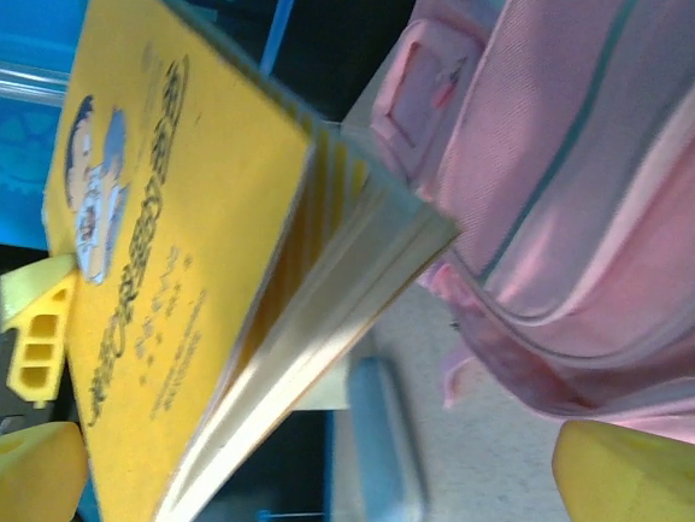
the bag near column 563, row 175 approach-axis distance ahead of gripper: 14.2 cm
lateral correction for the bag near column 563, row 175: Right
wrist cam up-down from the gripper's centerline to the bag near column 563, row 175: Up by 1.7 cm
